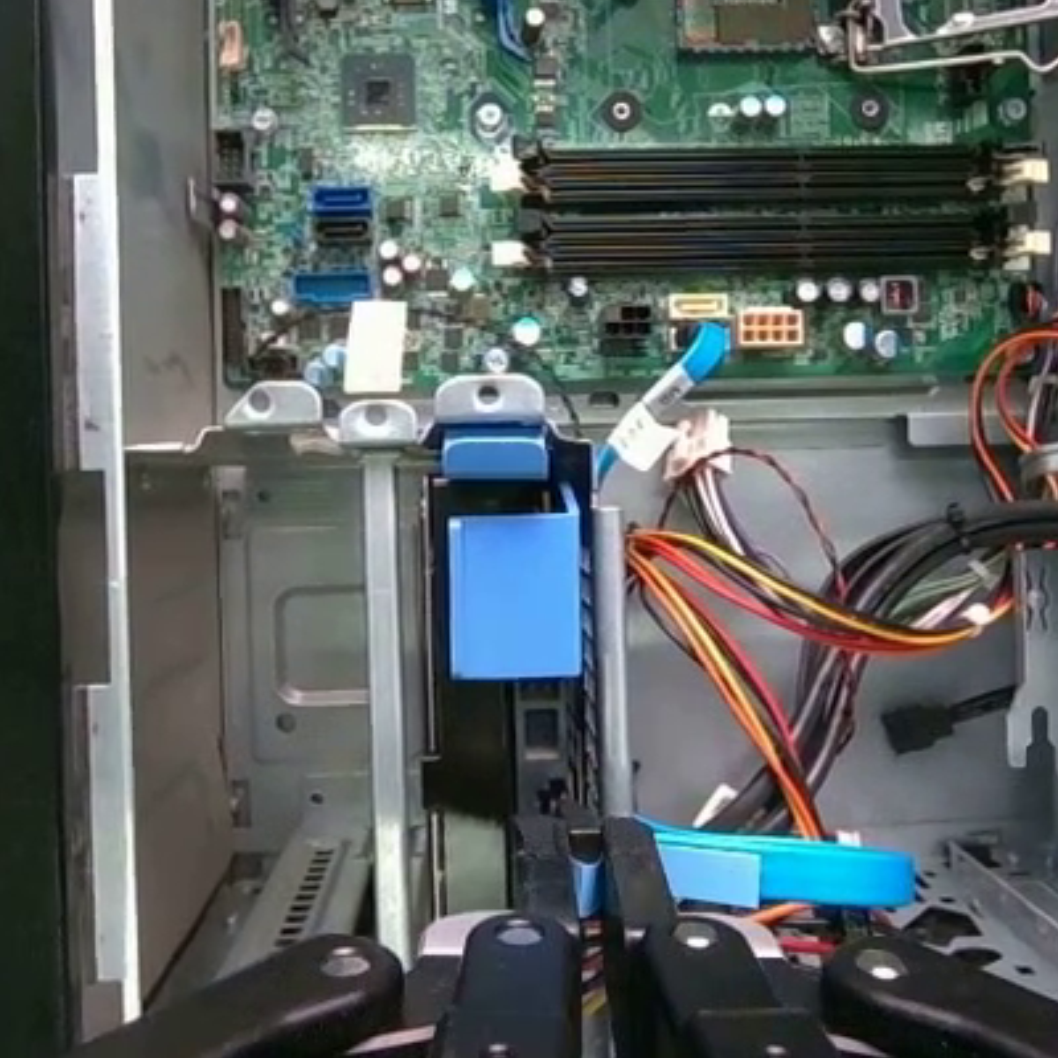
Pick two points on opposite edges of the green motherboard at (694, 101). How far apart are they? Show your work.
True size ≈ 24.4 cm
Edge pixels: (218, 101), (1027, 101)
Size in the image = 1027 - 218 = 809 px
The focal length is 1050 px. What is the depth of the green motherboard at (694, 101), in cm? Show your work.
Distance from the camera = focal length * true size / size in the image = 1050 * 24.4 / 809 = 31.7 cm
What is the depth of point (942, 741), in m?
0.33
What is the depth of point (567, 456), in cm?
17.4
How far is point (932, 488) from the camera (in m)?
0.33
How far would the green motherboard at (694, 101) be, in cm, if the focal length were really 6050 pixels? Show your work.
Distance from the camera = focal length * true size / size in the image = 6050 * 24.4 / 809 = 182.5 cm
